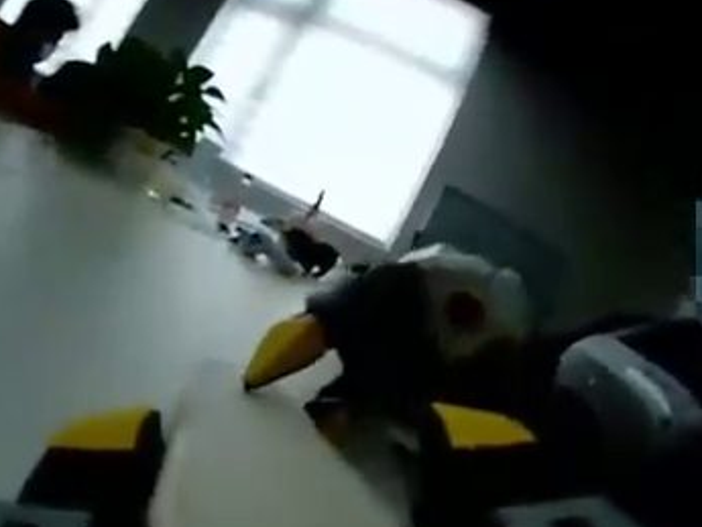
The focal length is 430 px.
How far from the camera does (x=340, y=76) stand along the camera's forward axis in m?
2.473

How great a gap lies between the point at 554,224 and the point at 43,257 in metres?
2.635

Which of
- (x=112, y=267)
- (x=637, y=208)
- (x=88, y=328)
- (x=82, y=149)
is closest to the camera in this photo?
(x=88, y=328)

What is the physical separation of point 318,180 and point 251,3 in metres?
1.342

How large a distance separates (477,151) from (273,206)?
4.203ft

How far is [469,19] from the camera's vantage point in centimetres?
243.7

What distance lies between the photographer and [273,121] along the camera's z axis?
249.4 cm

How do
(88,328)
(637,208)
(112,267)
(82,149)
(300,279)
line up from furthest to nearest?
(637,208) > (82,149) > (300,279) > (112,267) > (88,328)

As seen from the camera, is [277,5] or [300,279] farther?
[277,5]

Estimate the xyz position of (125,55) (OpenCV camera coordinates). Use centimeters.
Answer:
(-55.4, -51.3, 85.7)

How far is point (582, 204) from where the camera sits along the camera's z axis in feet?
7.922

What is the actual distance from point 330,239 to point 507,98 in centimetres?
143.8

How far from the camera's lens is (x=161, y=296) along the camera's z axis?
39.0 cm

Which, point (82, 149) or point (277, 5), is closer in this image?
point (82, 149)

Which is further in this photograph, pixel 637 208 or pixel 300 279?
pixel 637 208

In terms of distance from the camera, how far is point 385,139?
2.490 metres

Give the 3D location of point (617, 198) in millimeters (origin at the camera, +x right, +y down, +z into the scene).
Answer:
(1787, -376, 2401)

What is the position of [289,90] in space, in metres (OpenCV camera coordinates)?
(-0.366, -1.078, 2.481)

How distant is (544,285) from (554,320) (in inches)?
11.55

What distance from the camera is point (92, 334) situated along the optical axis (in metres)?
0.247

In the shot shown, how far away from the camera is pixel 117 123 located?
2.922ft

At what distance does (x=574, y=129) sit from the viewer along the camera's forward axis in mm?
2418

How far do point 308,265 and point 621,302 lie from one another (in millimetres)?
2368
